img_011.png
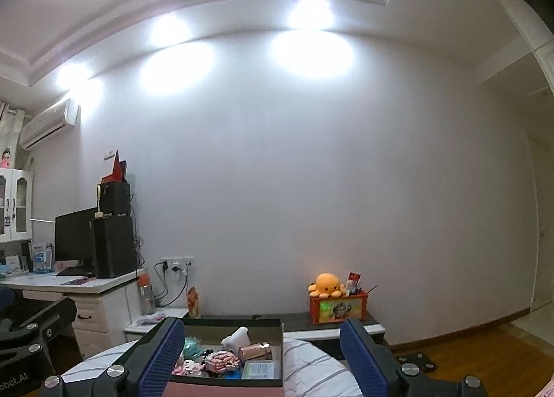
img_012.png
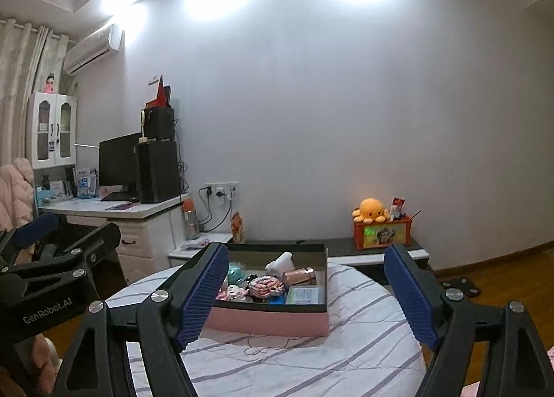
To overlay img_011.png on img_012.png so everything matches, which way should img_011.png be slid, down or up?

up

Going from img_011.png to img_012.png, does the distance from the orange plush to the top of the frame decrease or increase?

decrease

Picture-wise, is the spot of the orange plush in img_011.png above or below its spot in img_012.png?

below

